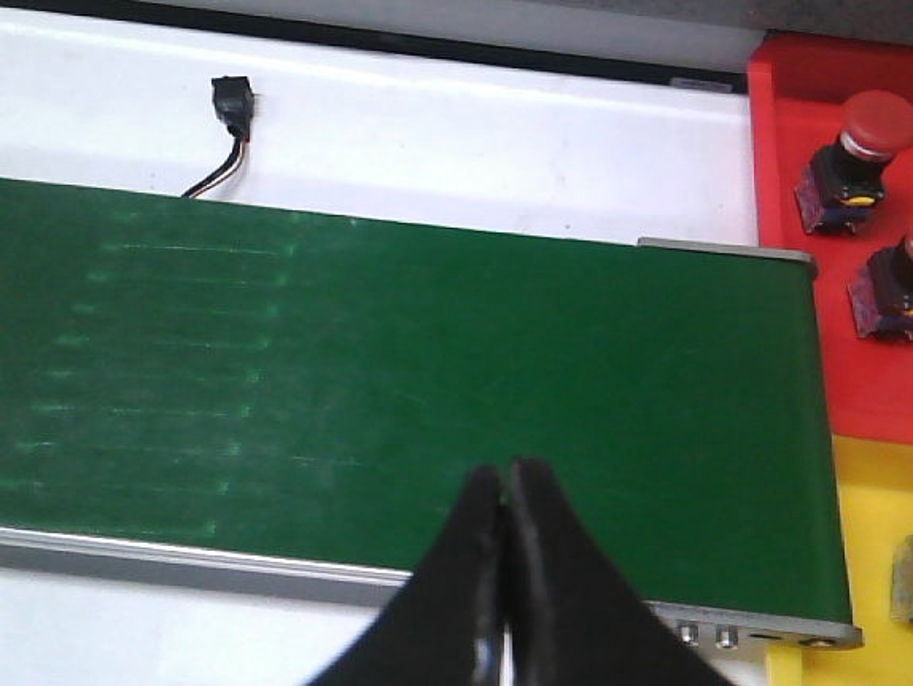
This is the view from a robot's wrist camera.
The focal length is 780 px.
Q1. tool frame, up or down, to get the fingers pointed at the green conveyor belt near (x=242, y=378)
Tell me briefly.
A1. It's down.

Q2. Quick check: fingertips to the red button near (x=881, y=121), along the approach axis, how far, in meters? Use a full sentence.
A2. The forward distance from the fingertips along the gripper's pointing direction to the red button near (x=881, y=121) is 0.28 m.

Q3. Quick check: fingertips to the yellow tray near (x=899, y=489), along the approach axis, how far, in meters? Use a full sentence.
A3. The forward distance from the fingertips along the gripper's pointing direction to the yellow tray near (x=899, y=489) is 0.21 m.

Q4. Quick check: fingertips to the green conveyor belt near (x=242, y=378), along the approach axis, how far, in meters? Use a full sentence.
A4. The forward distance from the fingertips along the gripper's pointing direction to the green conveyor belt near (x=242, y=378) is 0.18 m.

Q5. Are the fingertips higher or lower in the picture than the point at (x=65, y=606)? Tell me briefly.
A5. The fingertips are higher in the picture.

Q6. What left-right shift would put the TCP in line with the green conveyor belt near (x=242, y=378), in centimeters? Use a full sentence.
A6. The left/right gap between the gripper fingers and the green conveyor belt near (x=242, y=378) measures 10 cm left.

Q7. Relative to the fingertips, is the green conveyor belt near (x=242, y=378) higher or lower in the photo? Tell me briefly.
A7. The green conveyor belt near (x=242, y=378) is higher in the photo.

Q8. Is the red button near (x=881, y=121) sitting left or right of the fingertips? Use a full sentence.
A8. Aligning the TCP with the red button near (x=881, y=121) requires a shift to the right.

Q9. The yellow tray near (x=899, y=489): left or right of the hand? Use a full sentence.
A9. To line up with the yellow tray near (x=899, y=489), the gripper must shift right.

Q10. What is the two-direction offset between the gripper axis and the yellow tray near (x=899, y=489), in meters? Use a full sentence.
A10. It's 0.17 m right and 0.13 m down in the gripper's frame.

